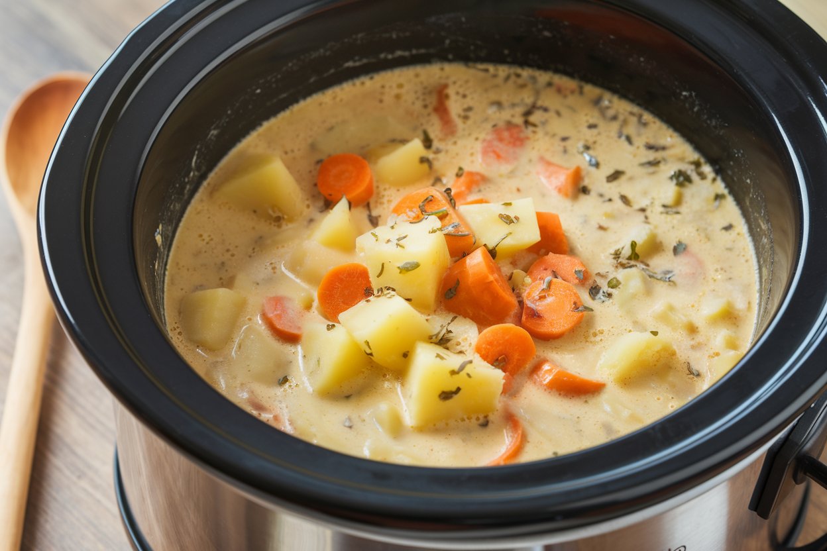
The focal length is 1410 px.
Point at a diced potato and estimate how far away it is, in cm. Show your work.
Pixel: (448, 387)
Edges: (403, 386), (502, 387)
Size in the image = sqrt((502 - 403)**2 + (387 - 386)**2) = 99 px
Physical size ~ 3.5 cm
Depth = focal length * physical size / size in the image = 1410 * 3.5 / 99 = 49.8 cm
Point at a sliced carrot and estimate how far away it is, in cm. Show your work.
Pixel: (442, 211)
Edges: (407, 194), (474, 244)
Size in the image = sqrt((474 - 407)**2 + (244 - 194)**2) = 84 px
Physical size ~ 3.4 cm
Depth = focal length * physical size / size in the image = 1410 * 3.4 / 84 = 57.1 cm
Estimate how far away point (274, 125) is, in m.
0.63
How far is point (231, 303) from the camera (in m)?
0.55
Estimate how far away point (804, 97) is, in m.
0.53
